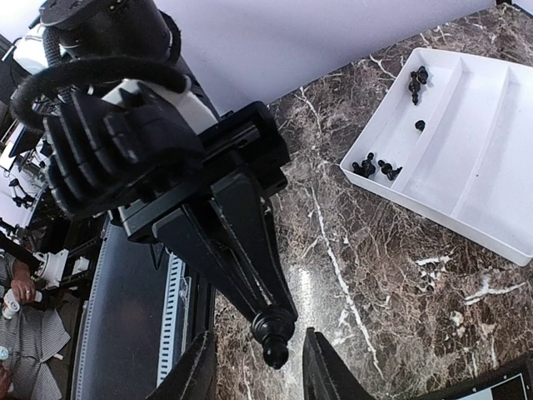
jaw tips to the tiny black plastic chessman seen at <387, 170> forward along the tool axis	26.7 cm.
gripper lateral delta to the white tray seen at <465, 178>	24.8 cm to the right.
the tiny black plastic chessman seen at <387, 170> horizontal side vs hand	Right.
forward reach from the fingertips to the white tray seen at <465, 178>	20.5 cm.
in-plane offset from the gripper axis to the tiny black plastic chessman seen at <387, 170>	16.6 cm to the right, 2.6 cm down.
